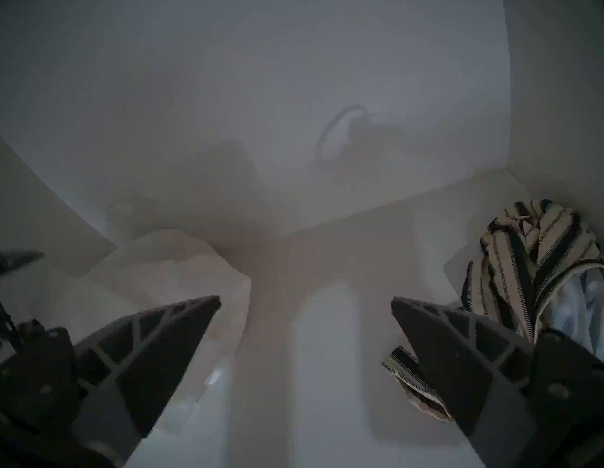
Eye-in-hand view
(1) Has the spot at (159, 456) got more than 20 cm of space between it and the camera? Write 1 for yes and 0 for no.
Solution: 1
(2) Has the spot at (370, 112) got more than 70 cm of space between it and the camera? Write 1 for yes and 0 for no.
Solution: 0
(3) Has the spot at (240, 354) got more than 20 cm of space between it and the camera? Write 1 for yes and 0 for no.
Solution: 1
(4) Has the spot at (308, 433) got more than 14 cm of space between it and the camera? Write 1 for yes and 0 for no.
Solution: 1
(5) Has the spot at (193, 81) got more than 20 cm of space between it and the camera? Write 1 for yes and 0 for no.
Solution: 1
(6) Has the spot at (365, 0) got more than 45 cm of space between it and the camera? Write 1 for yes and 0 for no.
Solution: 0
